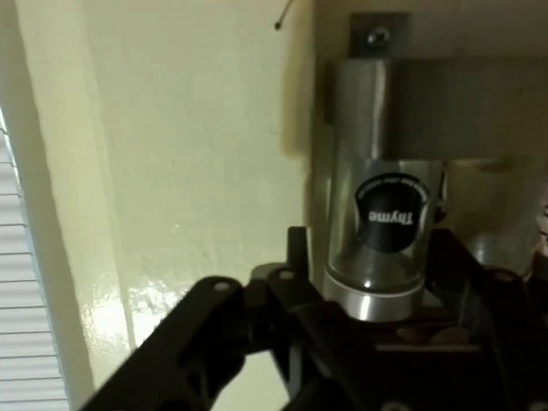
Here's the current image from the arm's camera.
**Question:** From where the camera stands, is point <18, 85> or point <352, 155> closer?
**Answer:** Point <352, 155>

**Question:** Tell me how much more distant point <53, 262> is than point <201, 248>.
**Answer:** 12.1 cm

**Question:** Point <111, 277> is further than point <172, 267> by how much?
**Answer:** 13.0 cm

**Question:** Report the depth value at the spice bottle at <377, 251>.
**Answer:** 14.6 cm

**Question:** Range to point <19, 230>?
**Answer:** 27.5 cm

